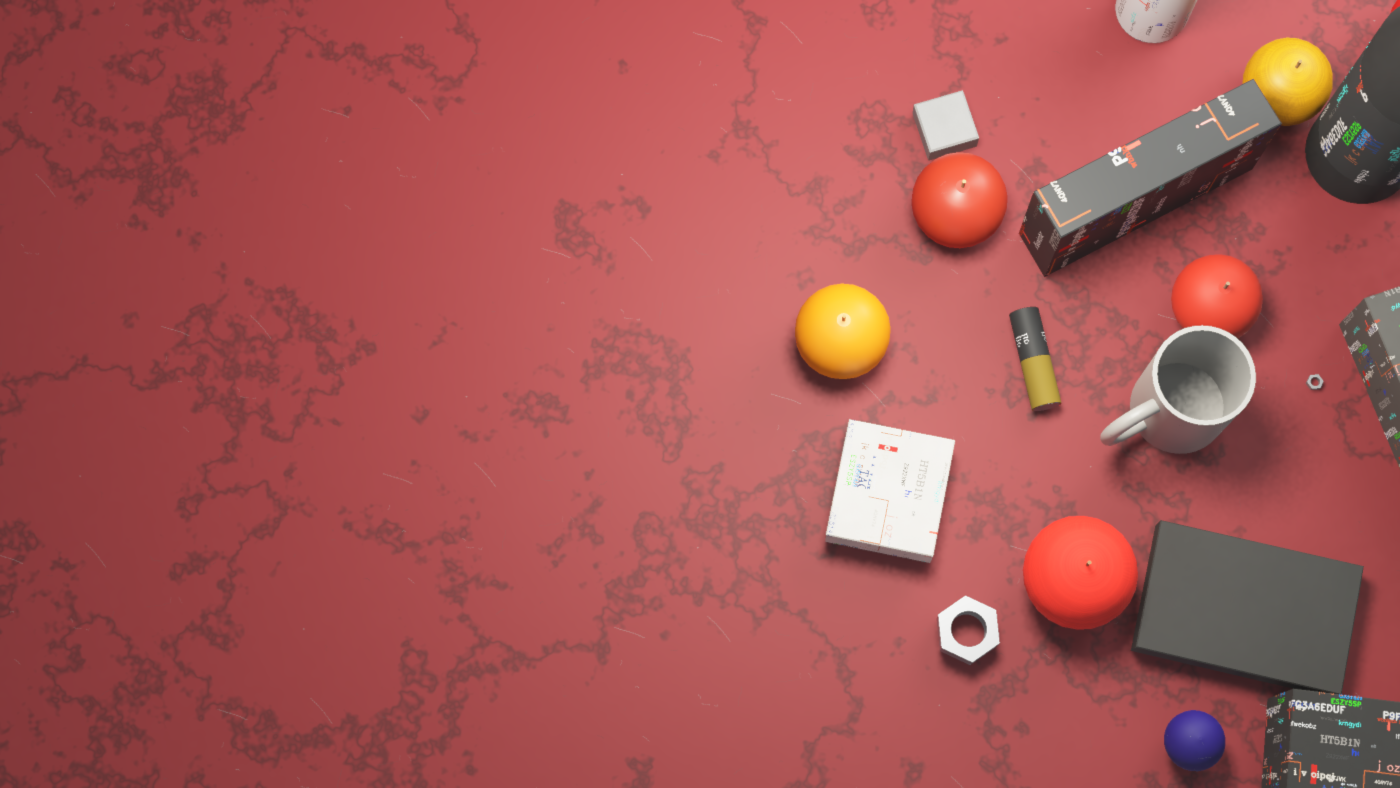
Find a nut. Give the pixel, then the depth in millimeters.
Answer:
(980, 614), 1423 millimeters

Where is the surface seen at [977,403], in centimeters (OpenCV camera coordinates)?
(19.3, 0.7, 147.7)

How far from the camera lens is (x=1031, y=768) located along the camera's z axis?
4.654ft

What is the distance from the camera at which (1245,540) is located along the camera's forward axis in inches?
56.10

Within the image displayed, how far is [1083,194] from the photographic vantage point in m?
1.410

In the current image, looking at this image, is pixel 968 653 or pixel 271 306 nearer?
pixel 968 653

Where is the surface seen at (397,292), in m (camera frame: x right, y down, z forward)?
(-0.216, -0.072, 1.512)

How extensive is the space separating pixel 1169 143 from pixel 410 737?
0.648 meters

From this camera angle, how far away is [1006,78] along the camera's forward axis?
153.0 cm

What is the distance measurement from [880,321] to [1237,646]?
32.1cm

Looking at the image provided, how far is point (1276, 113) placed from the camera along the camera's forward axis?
147.7 cm

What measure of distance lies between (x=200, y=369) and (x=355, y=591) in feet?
0.647

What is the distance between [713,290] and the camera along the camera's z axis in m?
1.503

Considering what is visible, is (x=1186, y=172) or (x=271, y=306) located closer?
(x=1186, y=172)

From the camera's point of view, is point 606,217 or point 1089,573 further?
point 606,217

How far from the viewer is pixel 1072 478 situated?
146.2 cm

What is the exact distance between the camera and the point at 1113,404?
147.3 cm

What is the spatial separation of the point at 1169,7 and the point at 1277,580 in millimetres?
399

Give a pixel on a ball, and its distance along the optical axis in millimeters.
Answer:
(1194,740), 1380 millimeters
